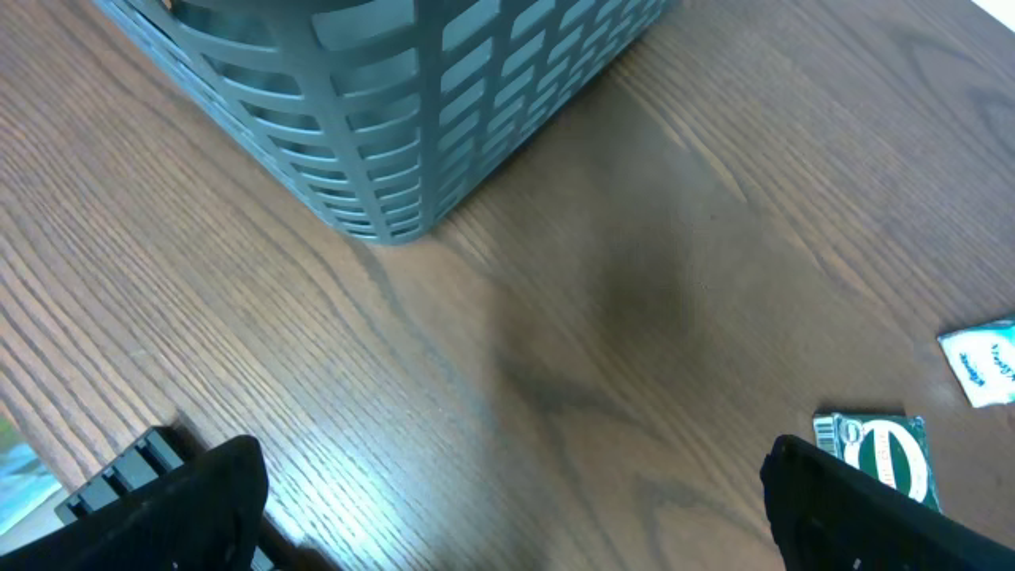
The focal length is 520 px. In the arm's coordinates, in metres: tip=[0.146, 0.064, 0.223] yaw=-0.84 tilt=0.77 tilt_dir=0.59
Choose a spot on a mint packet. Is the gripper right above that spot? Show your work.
Mint packet: pixel (977, 348)
Spot straight below the gripper: (458, 455)
Offset right in the image ≈ 0.357 m
Offset up in the image ≈ 0.073 m
Image right, in the arm's axes = (cos(yaw), sin(yaw)) = (cos(-0.84), sin(-0.84)) = (0.667, -0.745)
Image up, in the arm's axes = (-sin(yaw), cos(yaw)) = (0.745, 0.667)
Move = offset right × image right + offset up × image up = 0.357 × (0.667, -0.745) + 0.073 × (0.745, 0.667) = (0.293, -0.217) m
Goal = tip + move = (0.146, 0.064) + (0.293, -0.217) = (0.439, -0.153) m
Distance to move = √(0.293² + (-0.217)²) = 0.365 m
Lined up (within 0.02 m)? 0.365 ≥ 0.02, so no
